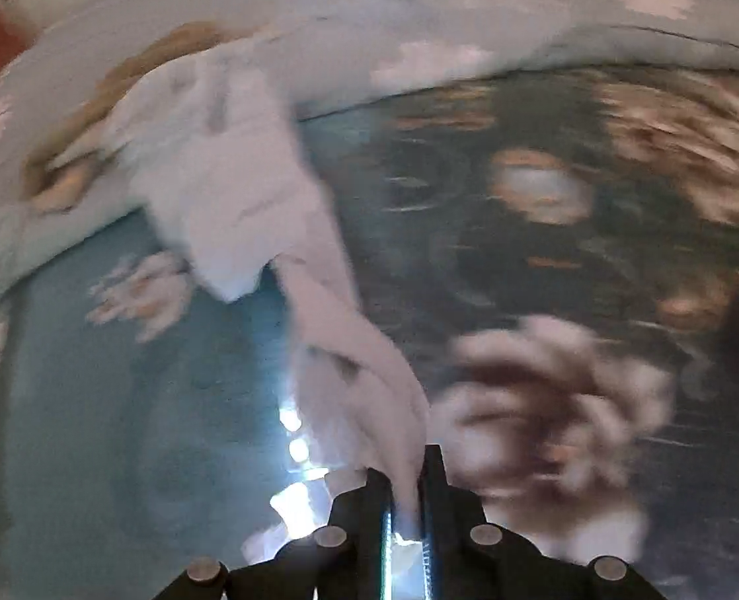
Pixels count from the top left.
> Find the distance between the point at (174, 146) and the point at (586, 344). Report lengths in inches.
14.9 inches
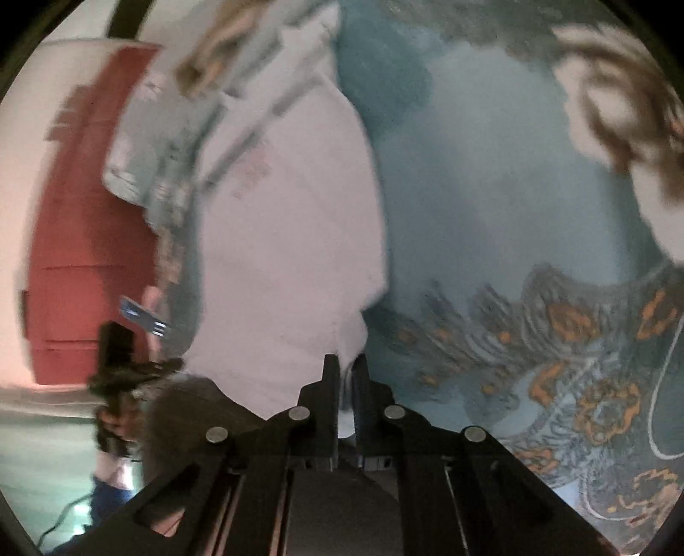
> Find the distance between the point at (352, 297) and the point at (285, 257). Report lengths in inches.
3.3 inches
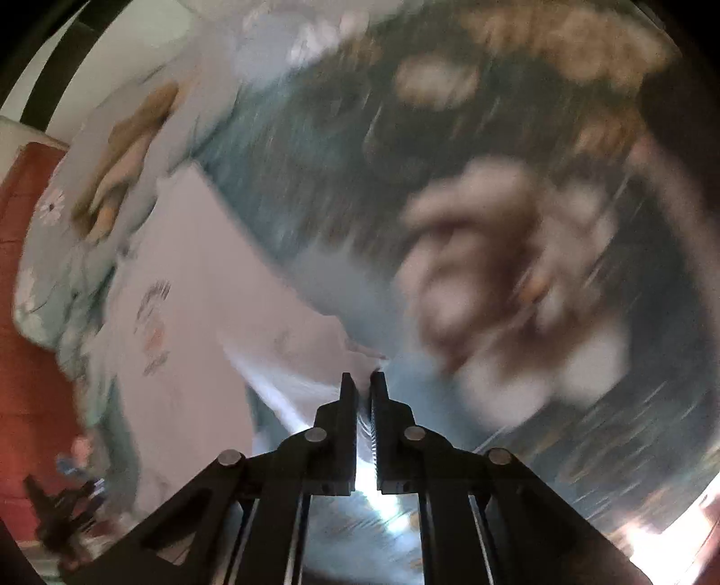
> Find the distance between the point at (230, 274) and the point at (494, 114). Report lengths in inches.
10.0 inches
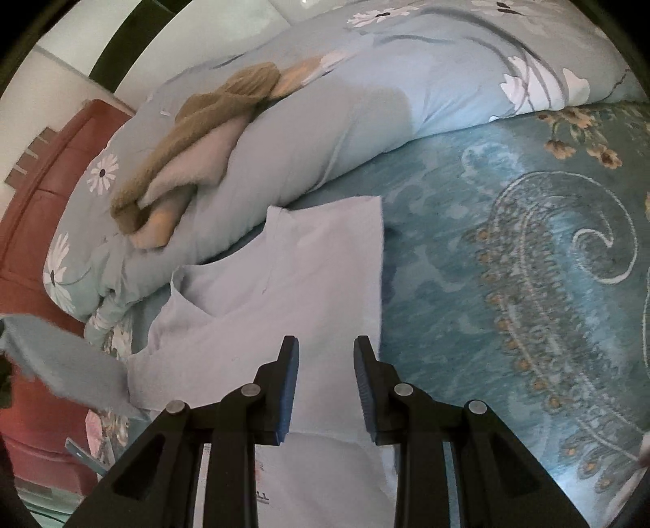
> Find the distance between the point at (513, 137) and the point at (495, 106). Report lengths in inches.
1.2 inches
